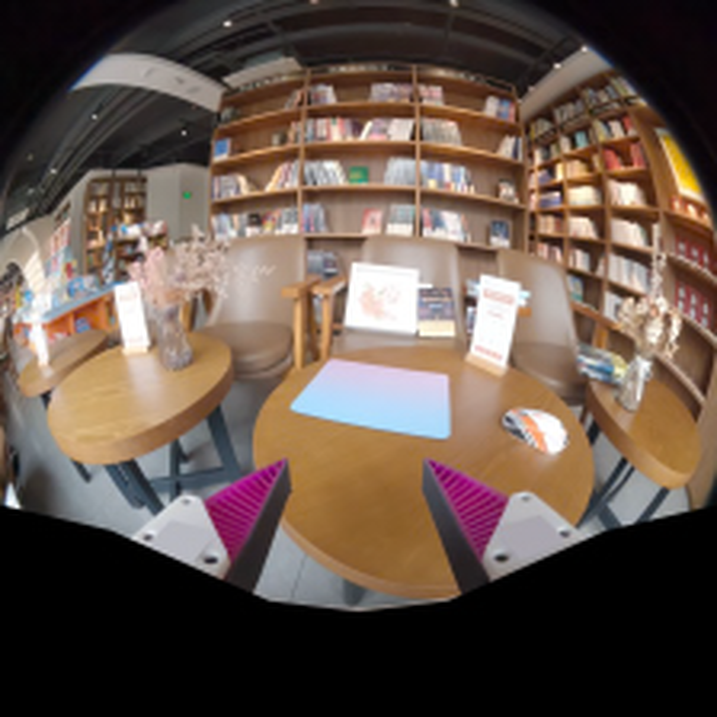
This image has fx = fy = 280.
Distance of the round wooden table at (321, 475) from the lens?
0.33 meters.
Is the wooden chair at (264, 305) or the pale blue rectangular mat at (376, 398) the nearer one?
The pale blue rectangular mat.
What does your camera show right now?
It shows my gripper in front of a round wooden table with a mat and a mouse on it, in a room lined with bookshelves.
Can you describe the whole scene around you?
I'm facing a round wooden table with a pink-and-blue mat, a computer mouse and an upright white sign on it. Smaller round tables with dried flowers in vases stand on either side, and brown chairs are behind the table. Tall wooden shelves full of books line the walls.
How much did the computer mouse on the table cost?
I can't tell the mouse's price from what I see.
